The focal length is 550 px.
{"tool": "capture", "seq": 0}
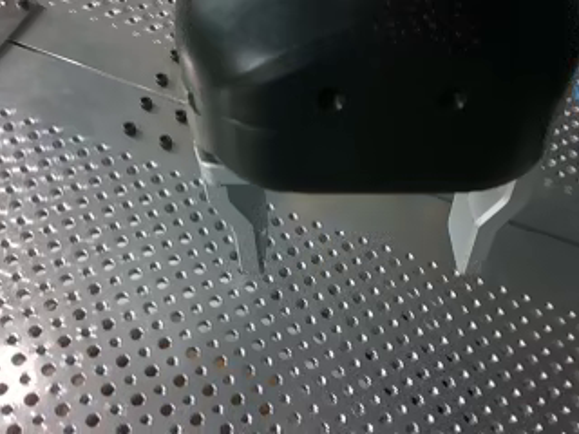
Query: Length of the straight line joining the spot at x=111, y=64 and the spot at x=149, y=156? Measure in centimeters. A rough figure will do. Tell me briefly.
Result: They're about 10 cm apart.
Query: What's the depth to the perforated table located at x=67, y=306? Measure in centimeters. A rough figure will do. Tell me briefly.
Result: Estimated at 38 cm.
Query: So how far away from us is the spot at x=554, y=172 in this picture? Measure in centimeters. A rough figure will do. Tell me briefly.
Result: Depth: 50 cm.
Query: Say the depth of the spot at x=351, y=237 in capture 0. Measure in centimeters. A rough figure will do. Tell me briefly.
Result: Estimated at 44 cm.
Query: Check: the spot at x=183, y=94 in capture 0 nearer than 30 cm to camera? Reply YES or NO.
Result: NO
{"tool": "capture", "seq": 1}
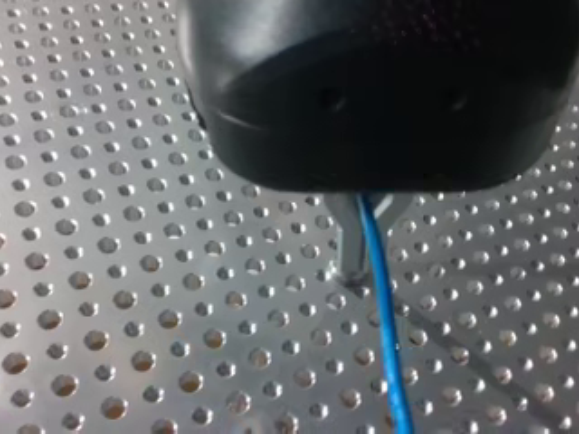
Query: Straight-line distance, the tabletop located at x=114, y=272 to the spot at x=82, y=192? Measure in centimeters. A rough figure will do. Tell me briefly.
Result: My estimate is 4 cm.
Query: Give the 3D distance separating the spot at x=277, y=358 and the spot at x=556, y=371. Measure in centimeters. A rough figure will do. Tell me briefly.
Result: About 13 cm.
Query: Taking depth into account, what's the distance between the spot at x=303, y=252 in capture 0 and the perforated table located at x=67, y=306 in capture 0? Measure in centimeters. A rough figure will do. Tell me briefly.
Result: I'd say 17 cm.
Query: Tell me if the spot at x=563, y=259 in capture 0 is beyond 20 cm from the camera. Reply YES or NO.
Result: YES
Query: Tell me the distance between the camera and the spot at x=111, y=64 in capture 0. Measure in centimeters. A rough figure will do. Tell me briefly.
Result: Roughly 49 cm.
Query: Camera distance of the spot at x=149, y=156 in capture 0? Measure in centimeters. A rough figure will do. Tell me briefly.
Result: The spot at x=149, y=156 in capture 0 sits about 45 cm away.
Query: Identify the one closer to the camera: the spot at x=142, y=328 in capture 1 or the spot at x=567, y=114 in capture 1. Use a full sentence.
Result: It looks like the spot at x=142, y=328 in capture 1 is nearer.
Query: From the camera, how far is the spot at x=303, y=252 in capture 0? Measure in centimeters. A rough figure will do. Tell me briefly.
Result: Roughly 43 cm from the viewpoint.
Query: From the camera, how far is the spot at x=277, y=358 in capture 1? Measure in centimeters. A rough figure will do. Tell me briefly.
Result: Around 23 cm.
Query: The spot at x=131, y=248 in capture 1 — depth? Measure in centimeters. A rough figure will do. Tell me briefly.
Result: Around 25 cm.
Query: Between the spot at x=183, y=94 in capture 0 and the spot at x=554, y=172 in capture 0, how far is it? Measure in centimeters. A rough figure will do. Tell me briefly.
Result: Approximately 35 cm.
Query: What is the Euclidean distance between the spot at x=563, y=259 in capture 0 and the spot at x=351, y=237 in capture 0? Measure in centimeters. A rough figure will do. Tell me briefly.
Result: Straight line: 19 cm.
